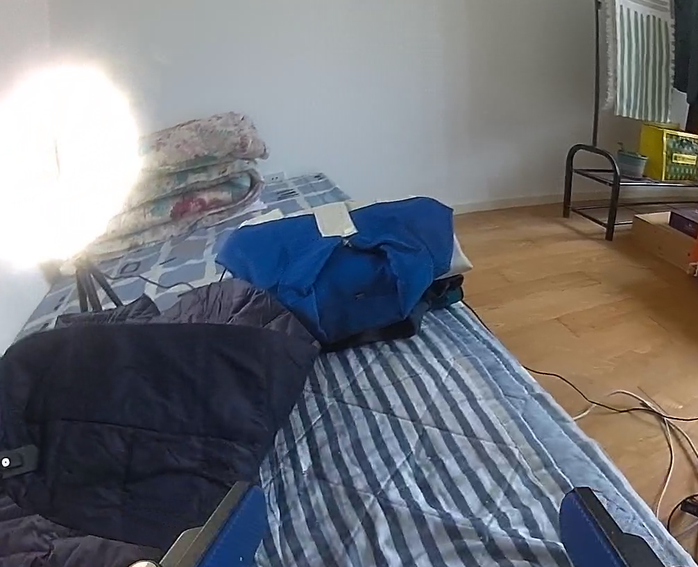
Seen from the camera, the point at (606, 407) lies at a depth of 0.76 meters.
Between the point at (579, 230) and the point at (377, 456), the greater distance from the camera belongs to the point at (579, 230).
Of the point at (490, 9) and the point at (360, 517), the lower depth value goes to the point at (360, 517).
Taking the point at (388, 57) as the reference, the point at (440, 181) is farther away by 0.30 meters.
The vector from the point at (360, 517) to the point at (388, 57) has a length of 1.77 meters.
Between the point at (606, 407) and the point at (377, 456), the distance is 0.66 meters.
